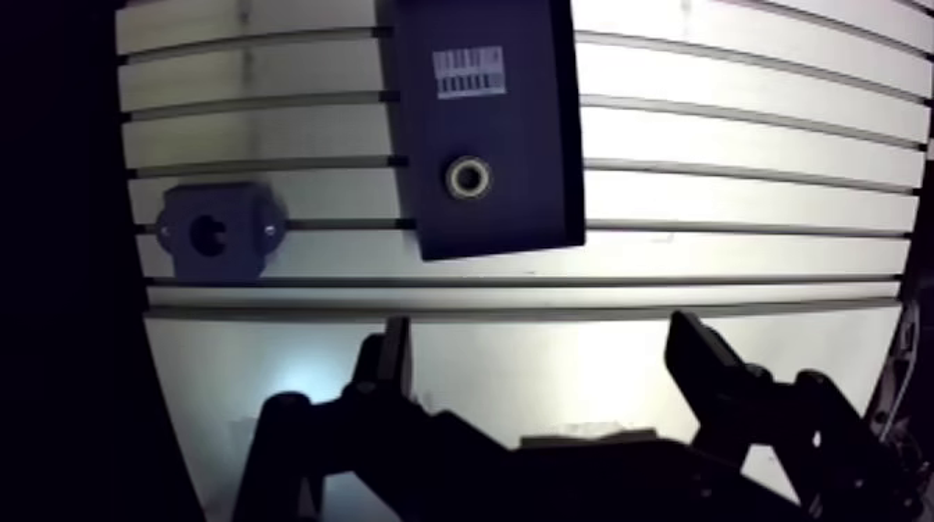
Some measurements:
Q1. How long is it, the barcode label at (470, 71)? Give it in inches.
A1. 2.1 in.

